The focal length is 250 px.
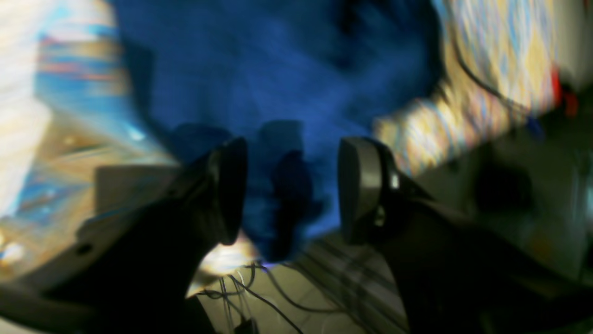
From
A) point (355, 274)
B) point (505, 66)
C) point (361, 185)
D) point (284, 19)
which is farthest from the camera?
point (505, 66)

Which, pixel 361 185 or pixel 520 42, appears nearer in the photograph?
pixel 361 185

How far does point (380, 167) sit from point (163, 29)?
13.7 cm

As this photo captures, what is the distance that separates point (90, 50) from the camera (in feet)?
0.413

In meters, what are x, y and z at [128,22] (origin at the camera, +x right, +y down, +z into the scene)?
(-0.090, -0.076, 0.130)

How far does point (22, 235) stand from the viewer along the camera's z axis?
0.398 feet

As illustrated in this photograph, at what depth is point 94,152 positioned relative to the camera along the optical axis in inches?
5.21

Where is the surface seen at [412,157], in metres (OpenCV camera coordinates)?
(0.122, -0.013, 0.276)

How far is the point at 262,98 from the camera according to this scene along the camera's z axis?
6.17 inches

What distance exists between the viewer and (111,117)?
0.440 ft

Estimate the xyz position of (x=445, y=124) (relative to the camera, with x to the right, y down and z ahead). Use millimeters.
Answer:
(173, -55, 300)

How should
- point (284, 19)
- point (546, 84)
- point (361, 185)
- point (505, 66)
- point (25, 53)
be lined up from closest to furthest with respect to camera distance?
point (361, 185) → point (25, 53) → point (284, 19) → point (505, 66) → point (546, 84)

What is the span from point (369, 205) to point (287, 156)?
8.9 cm

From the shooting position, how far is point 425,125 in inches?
11.07

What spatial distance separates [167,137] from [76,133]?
4.2 cm

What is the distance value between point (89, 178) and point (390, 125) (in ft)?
0.788

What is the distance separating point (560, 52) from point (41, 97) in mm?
716

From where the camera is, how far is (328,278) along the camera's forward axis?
23.2 cm

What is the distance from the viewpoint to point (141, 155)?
143mm

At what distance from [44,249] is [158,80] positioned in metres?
0.106

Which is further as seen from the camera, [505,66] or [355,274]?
[505,66]

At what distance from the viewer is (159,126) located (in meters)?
0.146

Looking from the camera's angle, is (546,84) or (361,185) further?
(546,84)
